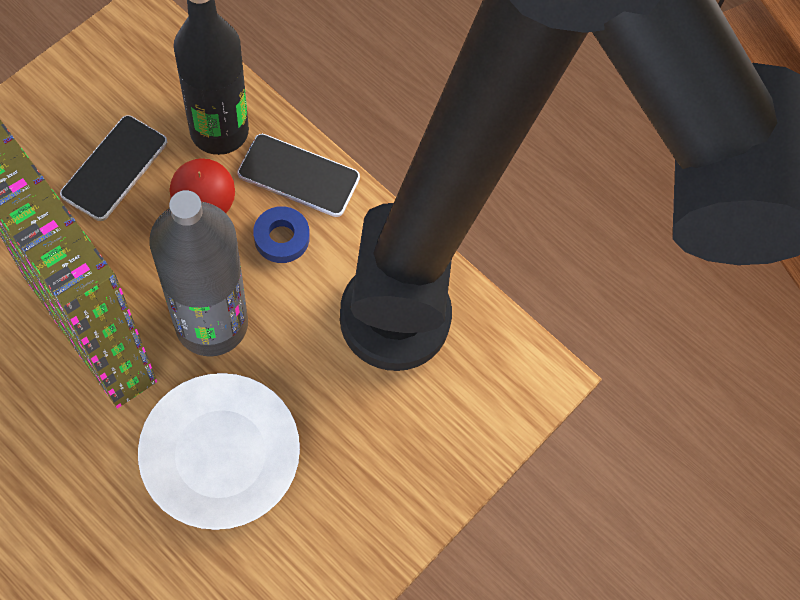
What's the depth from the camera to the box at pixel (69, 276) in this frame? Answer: Around 1084 millimetres.
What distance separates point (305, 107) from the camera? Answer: Around 2568 millimetres.
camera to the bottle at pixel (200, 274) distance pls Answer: Around 1180 millimetres.
